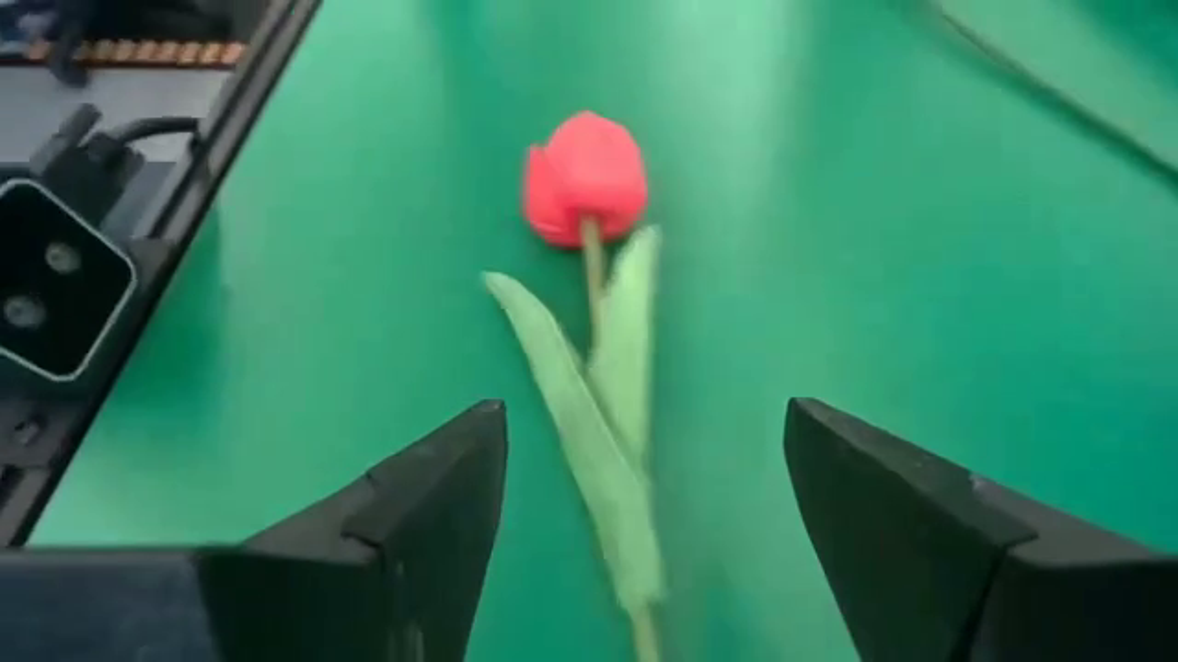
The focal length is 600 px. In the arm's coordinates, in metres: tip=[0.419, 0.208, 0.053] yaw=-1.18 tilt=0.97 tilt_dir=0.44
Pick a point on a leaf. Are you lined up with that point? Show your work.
Leaf: at (612, 480)
Spot straight below the gripper: (643, 512)
Gap right in the picture: about -0.008 m
Gap up in the picture: about 0.008 m
Picture right, in the arm's axes = (cos(yaw), sin(yaw)) = (cos(-1.18), sin(-1.18)) = (0.381, -0.925)
Picture up, in the arm's axes = (-sin(yaw), cos(yaw)) = (0.925, 0.381)
Move = gap right * picture right + gap up * picture up = -0.008 * (0.381, -0.925) + 0.008 * (0.925, 0.381) = (0.004, 0.010) m
Goal = tip + move = (0.419, 0.208) + (0.004, 0.010) = (0.423, 0.218) m
Length of the move = sqrt(0.004^2 + 0.010^2) = 0.011 m
Lined up (within 0.02 m)? 0.011 < 0.02, so yes
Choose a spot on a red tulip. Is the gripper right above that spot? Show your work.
Red tulip: at (586, 175)
Spot straight below the gripper: (643, 512)
Gap right in the picture: about -0.012 m
Gap up in the picture: about 0.091 m
Picture right, in the arm's axes = (cos(yaw), sin(yaw)) = (cos(-1.18), sin(-1.18)) = (0.381, -0.925)
Picture up, in the arm's axes = (-sin(yaw), cos(yaw)) = (0.925, 0.381)
Move = gap right * picture right + gap up * picture up = -0.012 * (0.381, -0.925) + 0.091 * (0.925, 0.381) = (0.080, 0.046) m
Goal = tip + move = (0.419, 0.208) + (0.080, 0.046) = (0.499, 0.254) m
Length of the move = sqrt(0.080^2 + 0.046^2) = 0.092 m
Lined up (within 0.02 m)? 0.092 >= 0.02, so no
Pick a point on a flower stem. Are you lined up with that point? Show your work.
Flower stem: at (591, 230)
Spot straight below the gripper: (643, 512)
Gap right in the picture: about -0.011 m
Gap up in the picture: about 0.083 m
Picture right, in the arm's axes = (cos(yaw), sin(yaw)) = (cos(-1.18), sin(-1.18)) = (0.381, -0.925)
Picture up, in the arm's axes = (-sin(yaw), cos(yaw)) = (0.925, 0.381)
Move = gap right * picture right + gap up * picture up = -0.011 * (0.381, -0.925) + 0.083 * (0.925, 0.381) = (0.073, 0.042) m
Goal = tip + move = (0.419, 0.208) + (0.073, 0.042) = (0.492, 0.250) m
Length of the move = sqrt(0.073^2 + 0.042^2) = 0.084 m
Lined up (within 0.02 m)? 0.084 >= 0.02, so no
